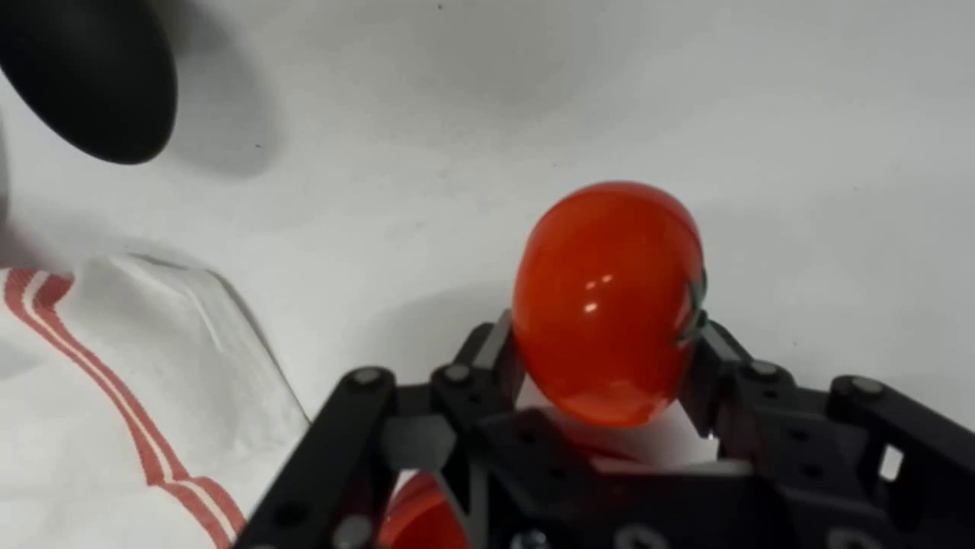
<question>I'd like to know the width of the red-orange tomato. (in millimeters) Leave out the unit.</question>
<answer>45</answer>
